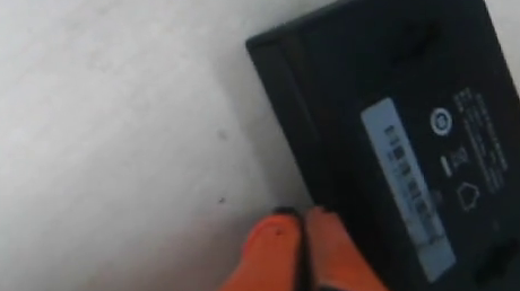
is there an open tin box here No.
